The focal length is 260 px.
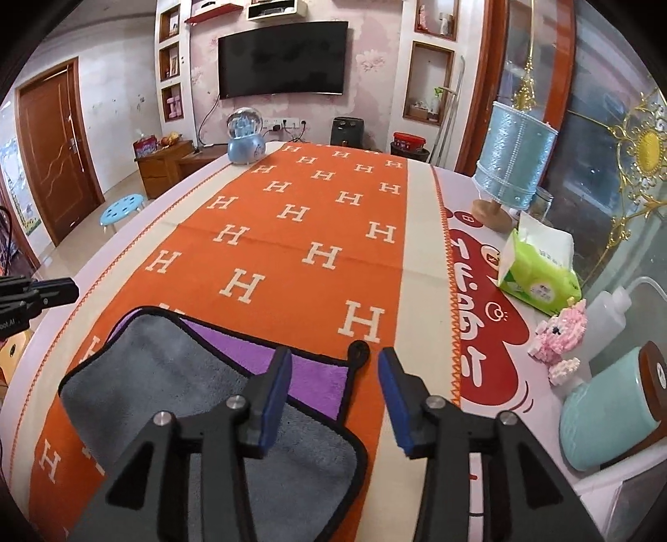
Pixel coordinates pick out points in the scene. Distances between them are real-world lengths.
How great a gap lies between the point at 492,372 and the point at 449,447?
0.233 meters

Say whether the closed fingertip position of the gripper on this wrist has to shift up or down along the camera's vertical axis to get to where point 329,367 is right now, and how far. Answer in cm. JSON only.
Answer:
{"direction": "down", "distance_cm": 3.6}

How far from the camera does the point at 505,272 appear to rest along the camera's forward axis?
1.021ft

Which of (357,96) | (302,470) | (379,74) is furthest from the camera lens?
(357,96)

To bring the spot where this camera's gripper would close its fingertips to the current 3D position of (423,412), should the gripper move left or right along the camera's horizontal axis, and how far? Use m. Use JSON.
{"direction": "right", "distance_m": 0.028}

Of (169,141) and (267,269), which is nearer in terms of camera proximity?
(267,269)

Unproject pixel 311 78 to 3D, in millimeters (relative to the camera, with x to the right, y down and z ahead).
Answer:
(-177, -1548, 1421)

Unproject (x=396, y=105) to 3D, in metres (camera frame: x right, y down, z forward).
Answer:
(0.435, -1.279, 1.428)

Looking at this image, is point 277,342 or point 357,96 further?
point 357,96

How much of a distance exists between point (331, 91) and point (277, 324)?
1919mm

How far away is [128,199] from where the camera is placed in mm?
1060

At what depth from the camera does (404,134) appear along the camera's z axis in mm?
1413

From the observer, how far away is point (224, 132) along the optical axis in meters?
1.903

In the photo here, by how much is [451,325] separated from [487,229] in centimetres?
28.3

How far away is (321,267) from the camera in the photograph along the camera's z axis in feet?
1.061

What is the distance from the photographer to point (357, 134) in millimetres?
1532

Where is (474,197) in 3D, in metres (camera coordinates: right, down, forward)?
(0.345, -0.221, 0.536)

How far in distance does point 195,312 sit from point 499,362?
0.355 meters

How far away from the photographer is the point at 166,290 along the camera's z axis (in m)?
0.280

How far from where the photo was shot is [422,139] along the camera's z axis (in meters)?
1.381

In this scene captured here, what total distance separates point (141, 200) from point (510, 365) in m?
1.609

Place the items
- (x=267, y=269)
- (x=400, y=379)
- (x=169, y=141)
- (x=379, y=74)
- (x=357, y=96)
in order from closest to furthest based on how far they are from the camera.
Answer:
(x=400, y=379)
(x=267, y=269)
(x=379, y=74)
(x=357, y=96)
(x=169, y=141)

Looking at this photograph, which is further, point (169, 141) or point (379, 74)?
point (169, 141)

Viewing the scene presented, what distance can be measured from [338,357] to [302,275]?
0.117m

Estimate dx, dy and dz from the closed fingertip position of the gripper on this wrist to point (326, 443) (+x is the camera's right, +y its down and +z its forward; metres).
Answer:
(-0.008, 0.087, 0.044)

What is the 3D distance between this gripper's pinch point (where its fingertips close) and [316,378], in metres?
0.099

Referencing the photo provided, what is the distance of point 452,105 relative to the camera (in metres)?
1.274
